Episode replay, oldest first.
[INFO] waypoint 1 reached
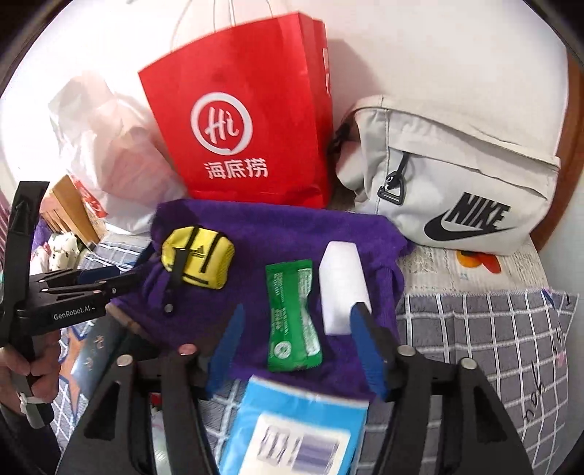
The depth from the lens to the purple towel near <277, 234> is 30.3 cm.
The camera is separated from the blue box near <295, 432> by 11.4 cm.
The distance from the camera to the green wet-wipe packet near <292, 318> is 21.9 cm.
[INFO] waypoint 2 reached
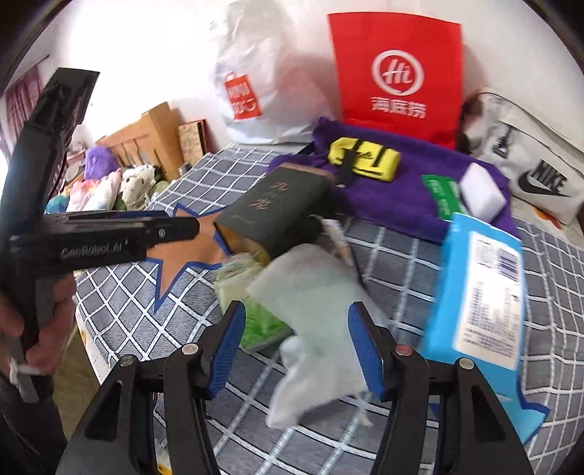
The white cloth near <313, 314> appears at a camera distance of 15.3 cm.
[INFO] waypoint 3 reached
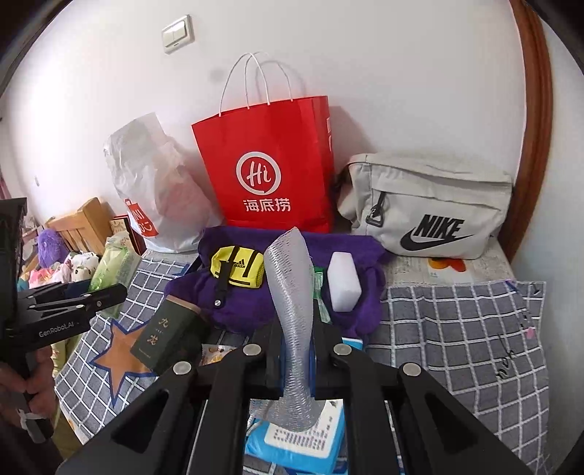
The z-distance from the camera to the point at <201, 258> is 42.2 cm.
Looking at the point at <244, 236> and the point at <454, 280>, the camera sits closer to the point at <454, 280>.
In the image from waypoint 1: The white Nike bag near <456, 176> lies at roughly 19.4 cm from the camera.
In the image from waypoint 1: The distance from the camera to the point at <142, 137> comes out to 30.4 cm.
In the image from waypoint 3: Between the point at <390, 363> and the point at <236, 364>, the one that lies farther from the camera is the point at <390, 363>.
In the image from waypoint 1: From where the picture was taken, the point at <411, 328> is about 20.4 cm away.
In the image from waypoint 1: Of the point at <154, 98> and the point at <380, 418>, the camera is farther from the point at <154, 98>.
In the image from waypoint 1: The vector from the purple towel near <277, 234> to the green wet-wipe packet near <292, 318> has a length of 12.5 cm.
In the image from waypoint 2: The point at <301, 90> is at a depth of 34.1 cm.
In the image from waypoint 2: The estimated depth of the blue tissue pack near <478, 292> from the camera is 12.7 cm.
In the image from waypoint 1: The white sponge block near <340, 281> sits 20.1 cm from the camera.
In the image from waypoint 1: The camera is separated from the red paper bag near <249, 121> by 22.1 cm.
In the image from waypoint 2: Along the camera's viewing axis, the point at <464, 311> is 12.2 cm out.
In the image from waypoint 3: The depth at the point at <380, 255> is 34.6 cm.
